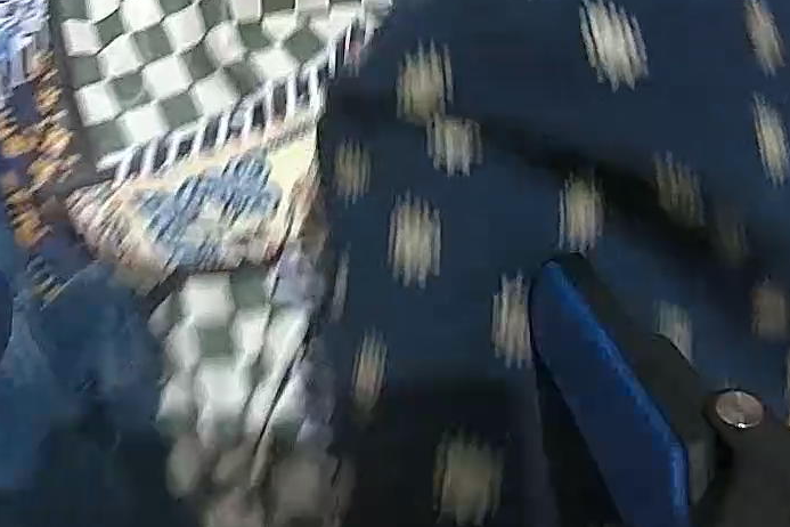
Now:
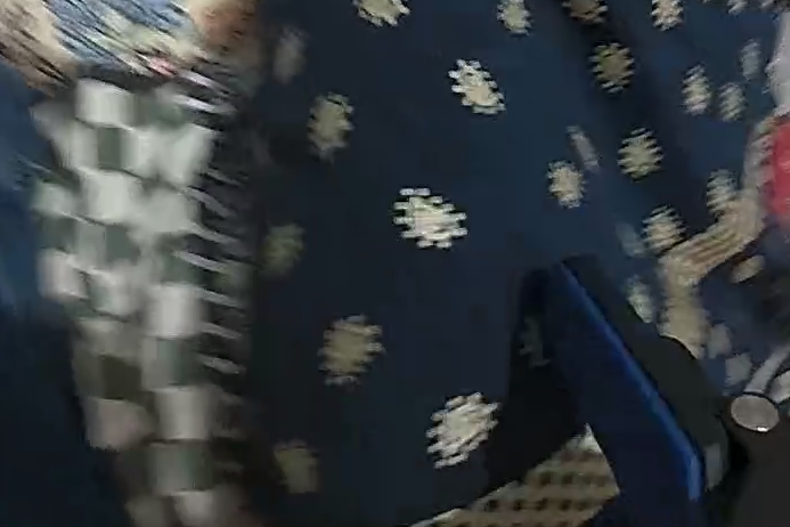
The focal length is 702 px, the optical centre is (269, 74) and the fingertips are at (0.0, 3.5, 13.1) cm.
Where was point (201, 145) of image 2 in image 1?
[301, 320]
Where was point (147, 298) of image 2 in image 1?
[262, 481]
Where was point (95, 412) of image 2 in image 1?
out of view
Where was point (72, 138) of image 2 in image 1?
[179, 336]
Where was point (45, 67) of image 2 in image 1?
[144, 272]
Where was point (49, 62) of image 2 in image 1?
[148, 266]
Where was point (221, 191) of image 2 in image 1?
[316, 355]
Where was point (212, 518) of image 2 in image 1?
out of view
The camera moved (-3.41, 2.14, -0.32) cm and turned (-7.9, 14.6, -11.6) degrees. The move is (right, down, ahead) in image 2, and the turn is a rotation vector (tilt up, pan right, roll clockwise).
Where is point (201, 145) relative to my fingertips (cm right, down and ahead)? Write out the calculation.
Match in image 1: (301, 320)
Lens distortion: small
Corrected for the turn = (301, 320) rotated by (7.9, -14.6, 11.6) degrees = (82, 205)
Shift in x = 82 - 201 = -119 px
Pixels from centre = 82 - 269 = -187 px
Depth = (focal length · move right - pixels from centre · move ahead) / shift = (702 · (-3.41) - (-187) · (-0.32)) / (-119) = (-2393.82 - 59.84) / (-119) = -2453.66 / (-119) = 20.6 cm
Right of the camera = (x - centre x) · depth / focal length = (201 - 269) · 20.6 / 702 = -2.0 cm
Down from the camera = (y - centre y) · depth / focal length = (145 - 74) · 20.6 / 702 = 2.1 cm
From the fingertips = (right, down, depth) - fingertips = (-2.0, 2.1, 20.6) - (0.0, 3.5, 13.1) = (-2.0, -1.4, 7.5) cm
Between the fingers? no
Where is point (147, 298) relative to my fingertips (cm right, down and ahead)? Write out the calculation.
Match in image 1: (262, 481)
Lens distortion: significant, but it mostly cancels in the depth
Corrected for the turn = (262, 481) rotated by (7.9, -14.6, 11.6) degrees = (14, 350)
Shift in x = 14 - 147 = -133 px
Pixels from centre = 14 - 269 = -255 px
Depth = (focal length · move right - pixels from centre · move ahead) / shift = (702 · (-3.41) - (-255) · (-0.32)) / (-133) = (-2393.82 - 81.6) / (-133) = -2475.42 / (-133) = 18.6 cm
Right of the camera ≈ -3.4 cm
Down from the camera ≈ 6.2 cm
From the fingertips = (right, down, depth) - fingertips = (-3.4, 6.2, 18.6) - (0.0, 3.5, 13.1) = (-3.4, 2.7, 5.5) cm
Between the fingers? no
